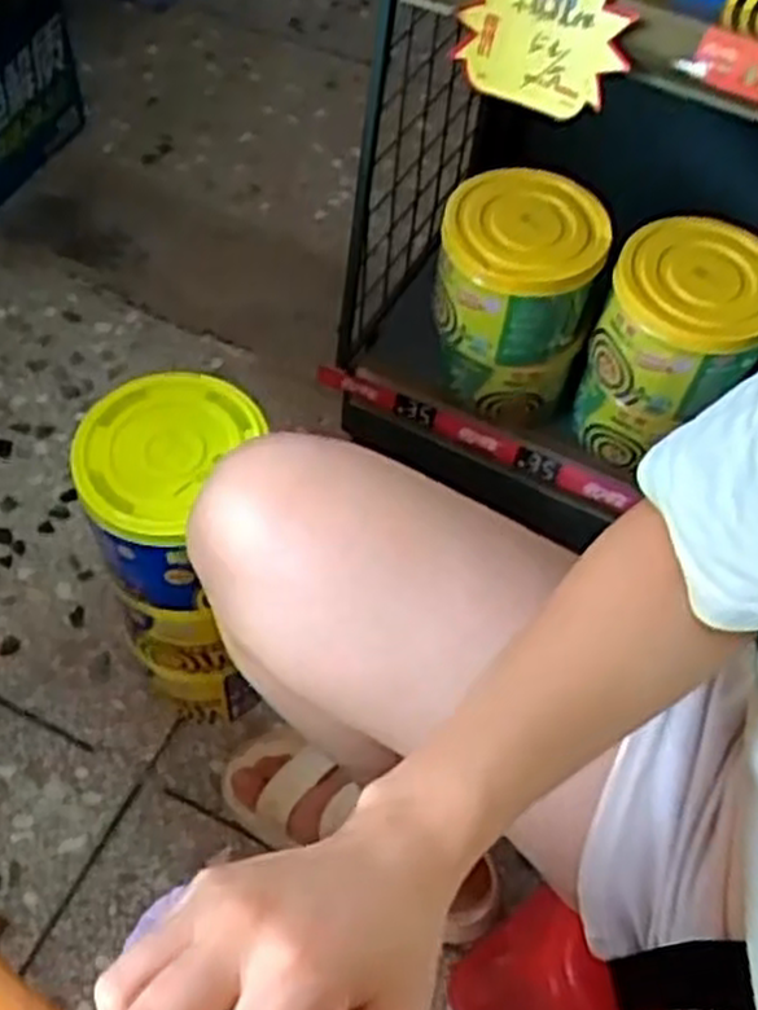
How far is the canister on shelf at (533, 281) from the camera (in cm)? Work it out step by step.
Endpoints: (521, 167), (521, 426)
Actual size ~ 23.3 cm
Size in the image = 426 - 167 = 259 px
Focal length ~ 1000 px
Depth = focal length * actual size / size in the image = 1000 * 23.3 / 259 = 90.0 cm
